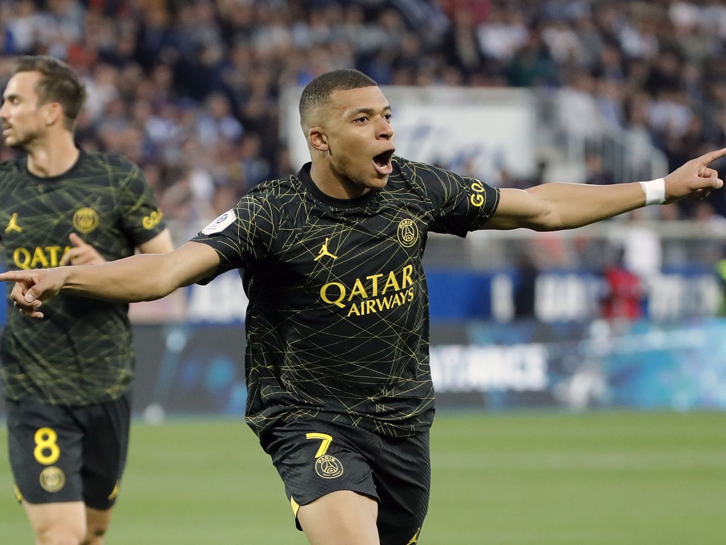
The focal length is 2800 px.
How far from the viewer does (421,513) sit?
10931mm

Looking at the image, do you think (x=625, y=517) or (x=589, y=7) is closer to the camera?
(x=625, y=517)

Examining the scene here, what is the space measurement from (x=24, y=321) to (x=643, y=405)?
24536mm

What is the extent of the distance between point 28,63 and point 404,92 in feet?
103

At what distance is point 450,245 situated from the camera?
40.3 metres

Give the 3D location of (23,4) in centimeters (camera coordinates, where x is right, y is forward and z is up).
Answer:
(-499, 4103, 393)

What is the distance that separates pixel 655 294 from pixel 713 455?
15.1 meters

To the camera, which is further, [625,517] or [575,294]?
[575,294]

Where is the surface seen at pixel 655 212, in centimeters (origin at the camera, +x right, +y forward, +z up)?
(479, 4578, 98)

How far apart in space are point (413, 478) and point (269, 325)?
2.68 ft

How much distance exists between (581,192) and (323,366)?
150cm

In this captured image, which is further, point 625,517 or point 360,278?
point 625,517

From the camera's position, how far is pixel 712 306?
140 feet

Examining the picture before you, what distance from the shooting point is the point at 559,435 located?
102 feet

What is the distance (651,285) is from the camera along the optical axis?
42.7 m

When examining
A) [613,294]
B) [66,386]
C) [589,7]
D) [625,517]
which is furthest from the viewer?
[589,7]

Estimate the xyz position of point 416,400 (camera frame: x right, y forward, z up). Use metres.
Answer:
(0.21, 10.85, -0.50)

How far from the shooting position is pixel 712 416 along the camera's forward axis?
35.5 metres

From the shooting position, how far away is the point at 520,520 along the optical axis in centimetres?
2048

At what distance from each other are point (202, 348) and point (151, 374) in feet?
2.67

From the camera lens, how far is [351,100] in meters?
10.5

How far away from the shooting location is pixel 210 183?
132 ft

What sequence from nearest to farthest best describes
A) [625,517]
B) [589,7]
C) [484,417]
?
[625,517]
[484,417]
[589,7]
